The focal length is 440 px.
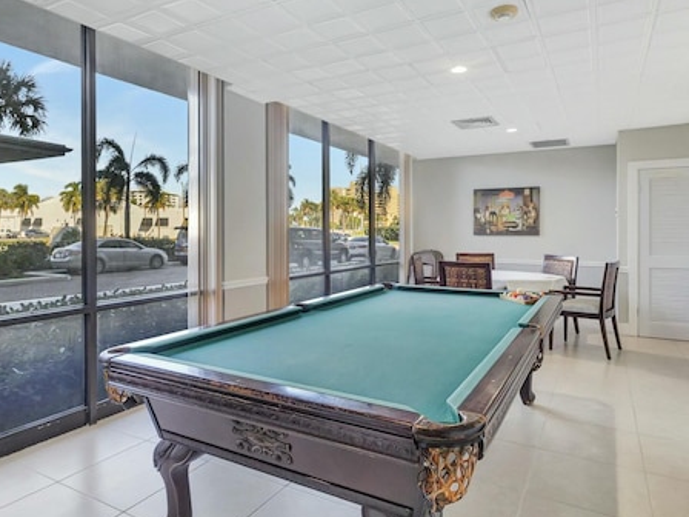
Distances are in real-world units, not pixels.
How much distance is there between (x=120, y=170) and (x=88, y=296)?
0.98 metres

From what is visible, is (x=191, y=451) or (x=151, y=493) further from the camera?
(x=151, y=493)

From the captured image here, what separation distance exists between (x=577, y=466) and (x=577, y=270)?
4.41m

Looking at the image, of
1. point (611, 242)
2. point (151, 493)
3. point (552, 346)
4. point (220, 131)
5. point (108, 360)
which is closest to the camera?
point (108, 360)

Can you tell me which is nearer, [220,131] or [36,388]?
[36,388]

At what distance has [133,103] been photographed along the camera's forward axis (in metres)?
3.46

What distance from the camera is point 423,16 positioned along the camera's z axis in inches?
104

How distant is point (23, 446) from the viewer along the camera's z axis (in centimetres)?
285

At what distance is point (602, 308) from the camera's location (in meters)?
4.72

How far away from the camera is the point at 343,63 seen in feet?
11.3

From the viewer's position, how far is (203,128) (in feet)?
12.3

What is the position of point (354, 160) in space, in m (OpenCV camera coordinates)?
(0.15, -1.47, 6.56)

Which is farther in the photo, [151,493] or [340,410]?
[151,493]

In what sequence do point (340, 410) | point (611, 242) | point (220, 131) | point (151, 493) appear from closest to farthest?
point (340, 410) → point (151, 493) → point (220, 131) → point (611, 242)

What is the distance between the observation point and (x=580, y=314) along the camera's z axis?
15.9 ft

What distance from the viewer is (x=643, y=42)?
2950 mm

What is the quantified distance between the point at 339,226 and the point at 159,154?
2.90m

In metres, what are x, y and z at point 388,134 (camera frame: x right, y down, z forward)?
(0.60, -1.72, 6.07)

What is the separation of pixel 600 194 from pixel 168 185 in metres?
6.12

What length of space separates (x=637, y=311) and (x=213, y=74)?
5659mm

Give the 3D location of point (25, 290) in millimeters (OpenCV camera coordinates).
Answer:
(-2061, 198, 2883)

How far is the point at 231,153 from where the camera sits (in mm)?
4065

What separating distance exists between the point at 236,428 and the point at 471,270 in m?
3.76
